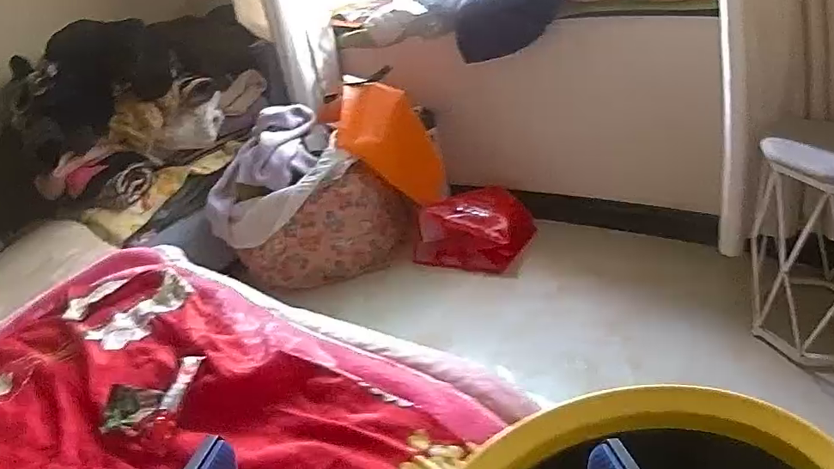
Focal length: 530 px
the orange bag seen at (380,126) distance from the red bag seen at (476,231) (metres): 0.42
breadth of the red bag seen at (476,231) (metres): 0.36
depth to the orange bag seen at (380,126) (metres): 1.49
camera depth of the red bag seen at (476,231) (metres): 1.50
